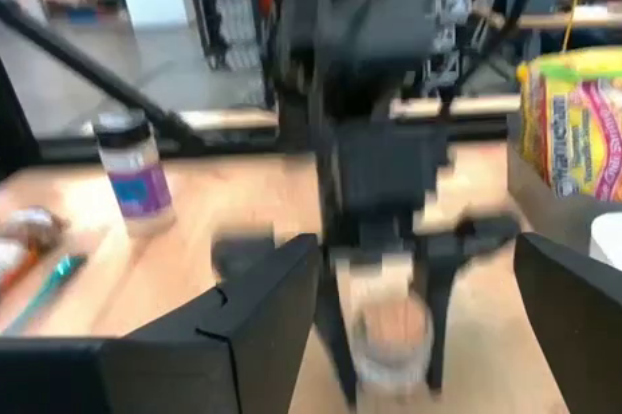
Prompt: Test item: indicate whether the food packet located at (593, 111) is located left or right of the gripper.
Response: right

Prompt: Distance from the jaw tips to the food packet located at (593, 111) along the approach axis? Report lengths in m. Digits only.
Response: 0.300

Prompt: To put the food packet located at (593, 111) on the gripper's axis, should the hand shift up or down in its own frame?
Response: down

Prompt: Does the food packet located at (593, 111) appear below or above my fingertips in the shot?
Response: above

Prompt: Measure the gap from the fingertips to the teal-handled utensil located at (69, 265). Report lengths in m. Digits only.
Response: 0.390

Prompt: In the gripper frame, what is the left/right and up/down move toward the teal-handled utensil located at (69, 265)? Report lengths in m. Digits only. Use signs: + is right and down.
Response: [-0.278, 0.151]

